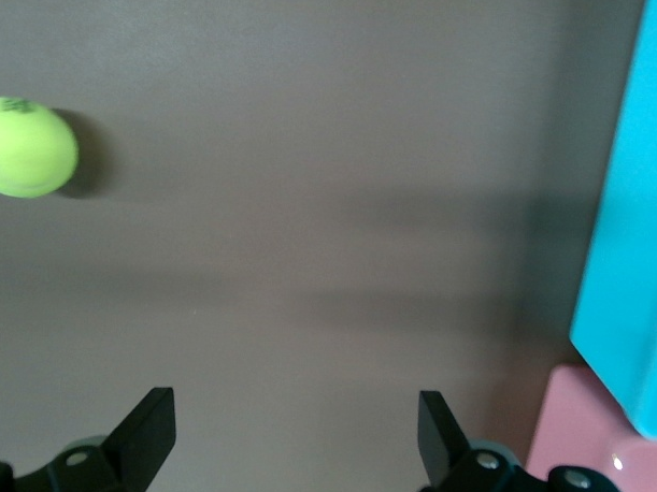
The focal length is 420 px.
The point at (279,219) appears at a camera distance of 0.33 metres.
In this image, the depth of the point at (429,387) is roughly 0.38 metres.
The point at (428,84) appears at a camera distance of 0.30 metres.
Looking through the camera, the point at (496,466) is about 0.10 metres away.
